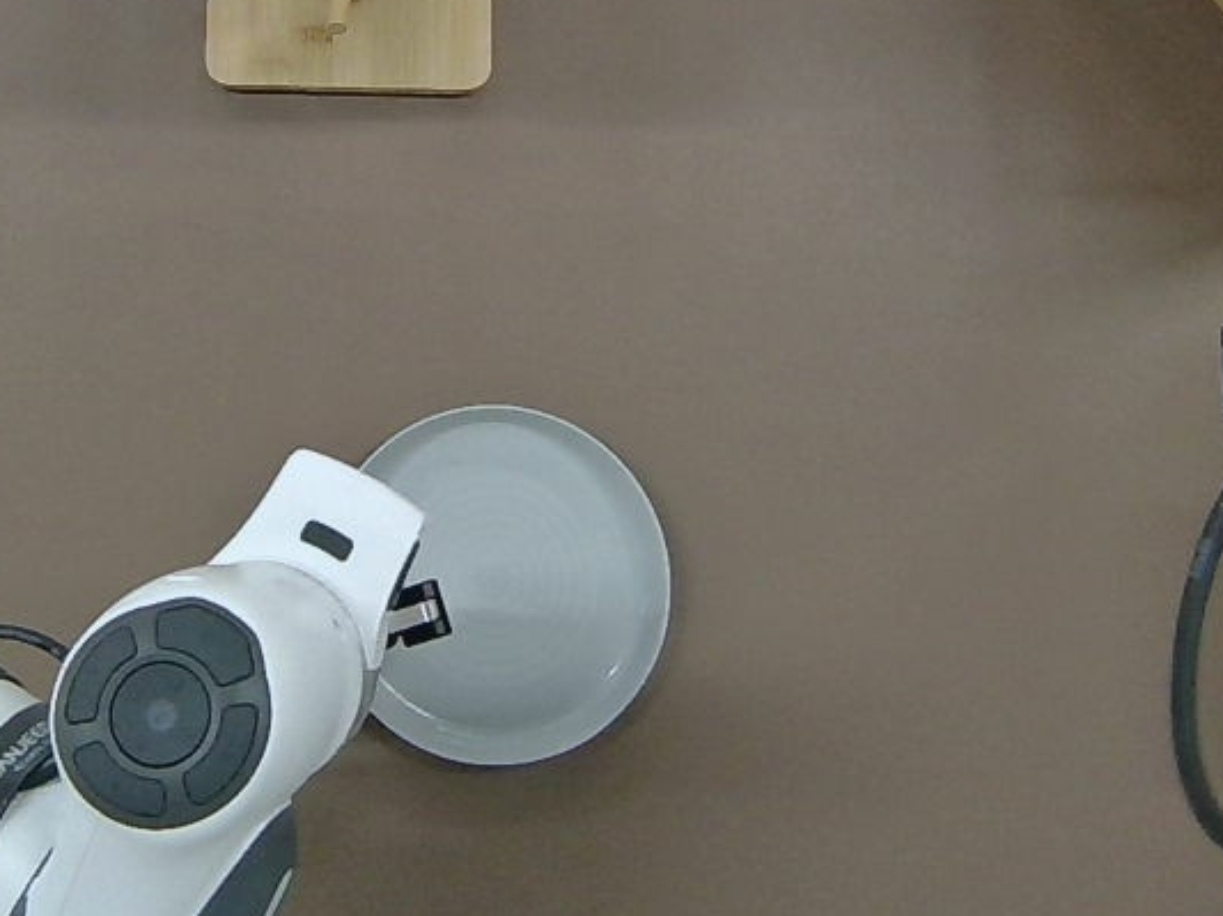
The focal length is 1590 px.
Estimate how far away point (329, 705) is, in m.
0.554
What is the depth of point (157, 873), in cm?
50.3
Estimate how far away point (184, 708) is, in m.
0.498
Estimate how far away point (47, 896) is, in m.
0.514
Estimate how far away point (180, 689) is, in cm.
49.9
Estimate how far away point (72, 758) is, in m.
0.495
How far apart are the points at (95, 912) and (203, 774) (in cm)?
6.4
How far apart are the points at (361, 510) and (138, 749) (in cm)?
17.6
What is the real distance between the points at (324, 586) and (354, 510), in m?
0.035
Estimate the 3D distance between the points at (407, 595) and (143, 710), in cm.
28.0
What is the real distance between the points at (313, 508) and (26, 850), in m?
0.177
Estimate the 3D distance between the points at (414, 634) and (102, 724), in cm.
28.2
